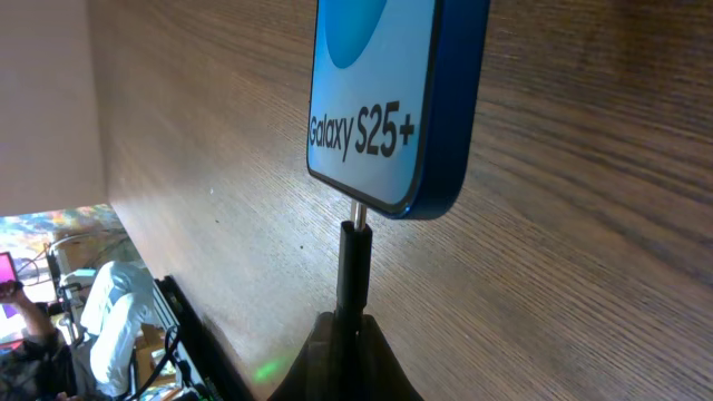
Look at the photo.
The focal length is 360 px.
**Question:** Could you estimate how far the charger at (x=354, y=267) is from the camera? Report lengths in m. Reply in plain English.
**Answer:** The estimated depth of the charger at (x=354, y=267) from the camera is 0.080 metres.

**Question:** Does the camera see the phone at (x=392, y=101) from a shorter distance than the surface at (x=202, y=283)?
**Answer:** Yes

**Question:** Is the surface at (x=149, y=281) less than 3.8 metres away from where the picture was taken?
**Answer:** Yes

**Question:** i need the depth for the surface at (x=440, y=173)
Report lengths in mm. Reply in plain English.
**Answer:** Measured from the camera, the surface at (x=440, y=173) is 56 millimetres away.

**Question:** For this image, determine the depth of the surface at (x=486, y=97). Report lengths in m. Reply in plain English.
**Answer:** The surface at (x=486, y=97) has a depth from the camera of 0.140 metres.

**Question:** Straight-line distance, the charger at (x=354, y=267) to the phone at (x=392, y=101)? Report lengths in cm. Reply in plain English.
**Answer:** The real-world distance between the charger at (x=354, y=267) and the phone at (x=392, y=101) is approximately 3.7 centimetres.

